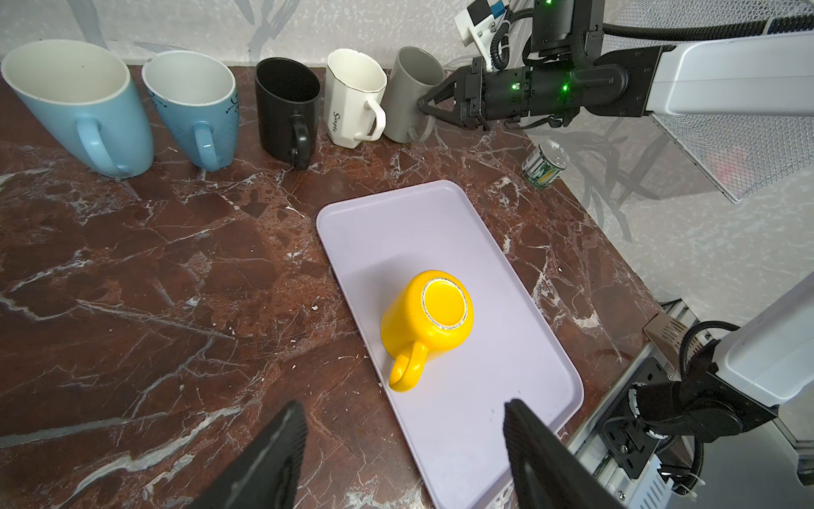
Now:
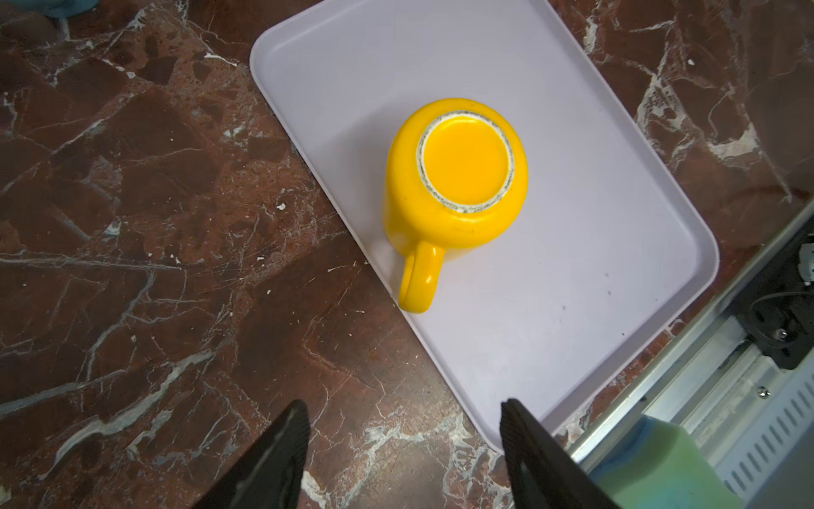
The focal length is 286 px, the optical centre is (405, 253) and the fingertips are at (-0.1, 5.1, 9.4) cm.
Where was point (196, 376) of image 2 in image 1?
[222, 427]
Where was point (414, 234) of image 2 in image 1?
[412, 337]
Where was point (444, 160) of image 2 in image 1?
[434, 300]
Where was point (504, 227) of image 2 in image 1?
[461, 341]
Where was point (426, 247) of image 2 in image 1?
[419, 345]
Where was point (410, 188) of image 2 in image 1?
[415, 311]
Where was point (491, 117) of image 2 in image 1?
[457, 284]
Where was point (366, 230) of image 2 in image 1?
[370, 334]
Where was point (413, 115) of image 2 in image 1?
[419, 274]
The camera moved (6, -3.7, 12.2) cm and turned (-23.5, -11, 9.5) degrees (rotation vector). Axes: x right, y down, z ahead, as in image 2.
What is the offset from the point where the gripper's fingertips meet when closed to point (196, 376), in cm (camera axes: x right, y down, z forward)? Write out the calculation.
Match in image 1: (222, 427)
Lens distortion: small
With the camera's turn undone = (222, 427) rotated by (23.5, 11, -9.5) degrees = (327, 302)
Disparity in x = 327 - 196 = 131 px
Pixels from centre = 327 - 405 = -78 px
Depth = (focal length * move right - pixels from centre * move ahead) / disparity = (286 * 6 - (-78) * 12.2) / 131 = (1716 - (-951.6)) / 131 = 2667.6 / 131 = 20.4 cm
Right of the camera ≈ -14.9 cm
Down from the camera ≈ 8.2 cm
From the fingertips = (right, down, depth) - fingertips = (-14.9, 8.2, 20.4) - (-0.1, 5.1, 9.4) = (-14.8, 3.1, 11.0) cm
Would closing now pinch that exact spot? no
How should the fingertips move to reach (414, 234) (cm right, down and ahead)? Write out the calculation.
Match in image 1: (412, 337)
Lens distortion: small
With the camera's turn undone = (412, 337) rotated by (23.5, 11, -9.5) degrees = (471, 211)
Disparity in x = 471 - 414 = 57 px
Pixels from centre = 471 - 405 = 66 px
Depth = (focal length * move right - pixels from centre * move ahead) / disparity = (286 * 6 - 66 * 12.2) / 57 = (1716 - 805.2) / 57 = 910.8 / 57 = 16.0 cm
Right of the camera = (x - centre x) * depth / focal length = (414 - 405) * 16.0 / 286 = 0.5 cm
Down from the camera = (y - centre y) * depth / focal length = (234 - 253) * 16.0 / 286 = -1.1 cm
From the fingertips = (right, down, depth) - fingertips = (0.5, -1.1, 16.0) - (-0.1, 5.1, 9.4) = (0.6, -6.2, 6.6) cm
Would closing now pinch that exact spot? no
